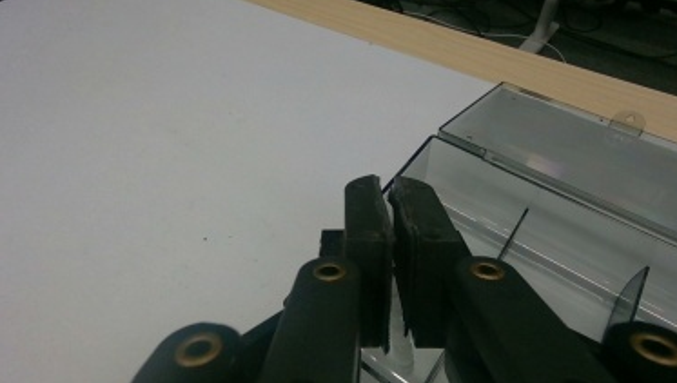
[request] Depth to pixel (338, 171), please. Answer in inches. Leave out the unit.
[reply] 10.5
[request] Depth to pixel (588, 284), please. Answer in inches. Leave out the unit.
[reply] 8.0
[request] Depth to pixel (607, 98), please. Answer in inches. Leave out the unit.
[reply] 12.7
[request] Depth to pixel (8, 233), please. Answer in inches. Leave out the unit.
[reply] 9.8
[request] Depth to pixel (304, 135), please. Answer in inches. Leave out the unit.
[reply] 11.5
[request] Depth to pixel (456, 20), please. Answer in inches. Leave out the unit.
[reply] 62.9
